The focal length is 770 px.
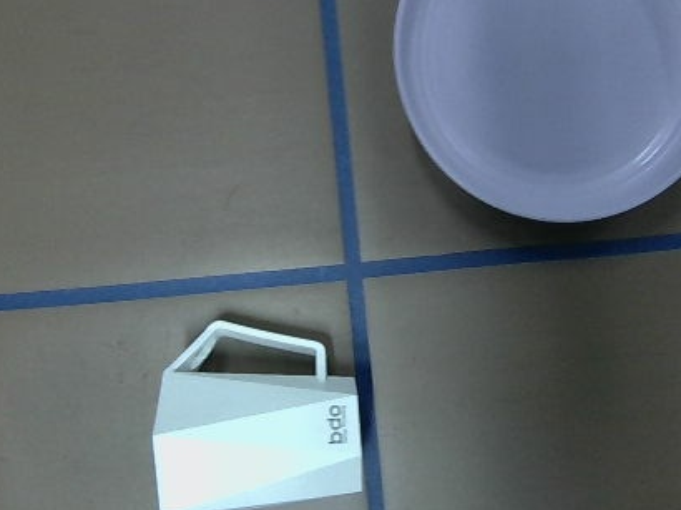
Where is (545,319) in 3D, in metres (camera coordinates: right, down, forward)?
(0.127, 0.040, 0.468)

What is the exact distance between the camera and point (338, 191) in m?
0.468

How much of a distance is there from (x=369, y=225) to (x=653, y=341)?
19.3 centimetres

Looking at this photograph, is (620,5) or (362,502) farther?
(362,502)

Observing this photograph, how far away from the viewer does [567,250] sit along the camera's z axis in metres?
0.464

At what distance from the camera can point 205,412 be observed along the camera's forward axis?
415mm

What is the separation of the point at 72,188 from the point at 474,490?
30.6 centimetres

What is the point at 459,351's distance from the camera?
0.472m

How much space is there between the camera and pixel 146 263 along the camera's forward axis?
476mm

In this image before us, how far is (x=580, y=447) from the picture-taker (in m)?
0.473

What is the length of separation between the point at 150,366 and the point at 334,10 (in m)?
0.241

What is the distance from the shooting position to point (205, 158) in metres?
0.470

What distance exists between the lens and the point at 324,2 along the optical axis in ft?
1.510

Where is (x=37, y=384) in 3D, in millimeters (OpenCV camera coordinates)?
(-181, 78, 484)

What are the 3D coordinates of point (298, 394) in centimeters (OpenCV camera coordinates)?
(-2.3, 7.6, 42.3)

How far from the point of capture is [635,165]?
1.482ft

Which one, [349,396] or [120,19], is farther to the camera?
[120,19]

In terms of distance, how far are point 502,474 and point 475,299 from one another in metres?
0.112

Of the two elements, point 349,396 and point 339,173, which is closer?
point 349,396

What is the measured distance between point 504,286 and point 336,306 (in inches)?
4.10

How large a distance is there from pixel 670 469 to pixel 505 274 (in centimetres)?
16.4
